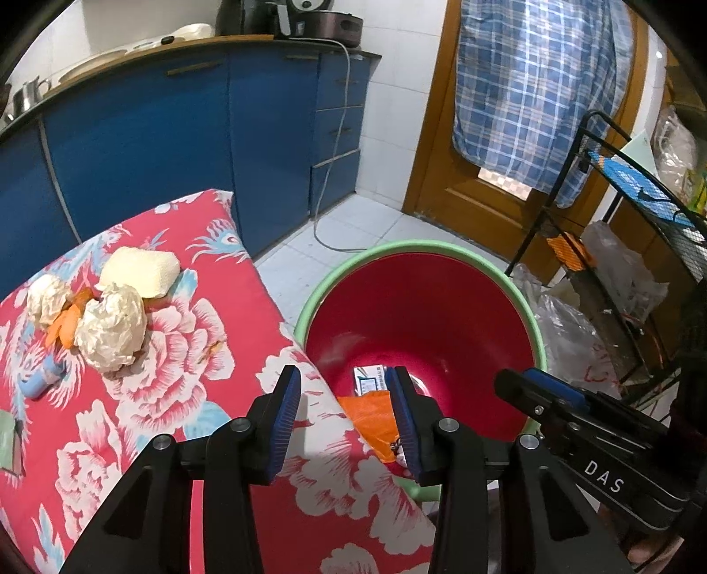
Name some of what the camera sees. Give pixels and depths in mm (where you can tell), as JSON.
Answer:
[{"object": "blue tube", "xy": [40, 382]}, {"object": "orange bag", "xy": [371, 417], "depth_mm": 357}, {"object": "crumpled paper ball", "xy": [113, 329], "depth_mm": 125}, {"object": "red floral cloth", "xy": [177, 398], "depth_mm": 143}, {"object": "black wire rack", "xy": [679, 237]}]

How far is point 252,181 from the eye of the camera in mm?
769

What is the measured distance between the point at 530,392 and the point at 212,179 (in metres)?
0.79

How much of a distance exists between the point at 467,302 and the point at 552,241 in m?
0.33

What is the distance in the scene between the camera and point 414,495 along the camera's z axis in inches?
5.71

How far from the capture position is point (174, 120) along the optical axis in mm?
421

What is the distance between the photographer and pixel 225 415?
5.57 inches

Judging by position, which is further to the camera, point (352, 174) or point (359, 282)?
point (352, 174)

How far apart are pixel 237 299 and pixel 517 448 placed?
7.78 inches

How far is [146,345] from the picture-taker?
162mm

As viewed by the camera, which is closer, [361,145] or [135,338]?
[135,338]

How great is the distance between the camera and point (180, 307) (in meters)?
0.19

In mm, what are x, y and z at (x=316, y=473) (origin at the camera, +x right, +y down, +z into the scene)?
(-17, 94, 127)

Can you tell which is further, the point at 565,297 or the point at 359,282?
the point at 565,297

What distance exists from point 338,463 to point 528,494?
0.11 m

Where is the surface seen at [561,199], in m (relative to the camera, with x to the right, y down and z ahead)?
(0.880, -0.421, 0.806)

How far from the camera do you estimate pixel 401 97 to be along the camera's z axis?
3.130ft

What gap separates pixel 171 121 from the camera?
41.5 centimetres
